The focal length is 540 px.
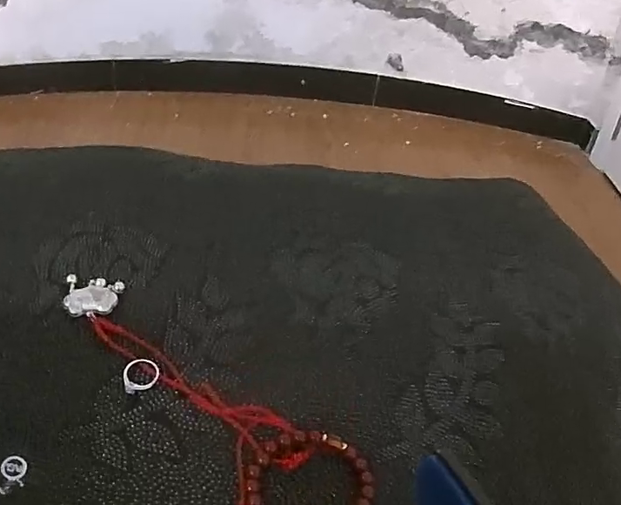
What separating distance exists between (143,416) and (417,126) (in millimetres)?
1465

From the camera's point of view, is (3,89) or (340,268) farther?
(3,89)

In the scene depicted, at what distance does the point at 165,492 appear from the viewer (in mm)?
224

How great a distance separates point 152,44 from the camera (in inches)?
56.95

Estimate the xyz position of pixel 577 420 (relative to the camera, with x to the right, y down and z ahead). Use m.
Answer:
(0.173, 0.098, 0.296)

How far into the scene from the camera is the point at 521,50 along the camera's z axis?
60.10 inches

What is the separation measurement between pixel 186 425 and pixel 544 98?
1734 mm

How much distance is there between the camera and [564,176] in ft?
5.043

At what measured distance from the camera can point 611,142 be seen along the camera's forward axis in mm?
1571

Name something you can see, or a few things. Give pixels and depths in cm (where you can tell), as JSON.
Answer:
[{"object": "silver pendant", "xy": [94, 298], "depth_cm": 30.0}, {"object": "bead bracelet", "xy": [314, 501]}, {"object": "tiny charm", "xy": [14, 470], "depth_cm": 21.3}, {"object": "ring", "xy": [142, 374]}]

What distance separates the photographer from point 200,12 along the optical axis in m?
1.403

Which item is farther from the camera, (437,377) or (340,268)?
(340,268)

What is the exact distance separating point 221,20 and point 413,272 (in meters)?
1.295

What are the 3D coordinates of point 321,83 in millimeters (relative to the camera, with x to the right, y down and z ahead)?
(47, -511, 1565)

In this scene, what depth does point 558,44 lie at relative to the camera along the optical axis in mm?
1508

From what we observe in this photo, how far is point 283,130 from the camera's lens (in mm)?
1435

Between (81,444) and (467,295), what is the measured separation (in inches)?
10.50

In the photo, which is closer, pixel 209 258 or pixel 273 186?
pixel 209 258
